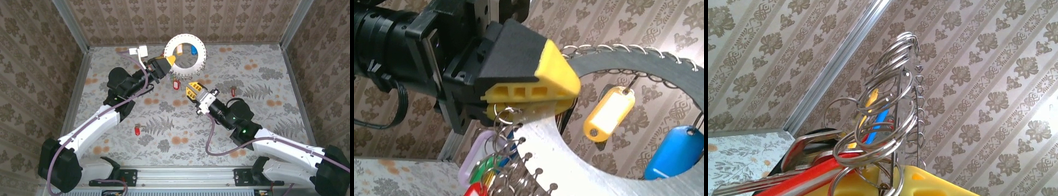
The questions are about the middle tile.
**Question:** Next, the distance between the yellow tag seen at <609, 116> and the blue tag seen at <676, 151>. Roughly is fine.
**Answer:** 5 cm

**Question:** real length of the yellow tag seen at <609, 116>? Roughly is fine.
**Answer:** 4 cm

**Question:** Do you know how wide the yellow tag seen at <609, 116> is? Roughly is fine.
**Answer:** 2 cm

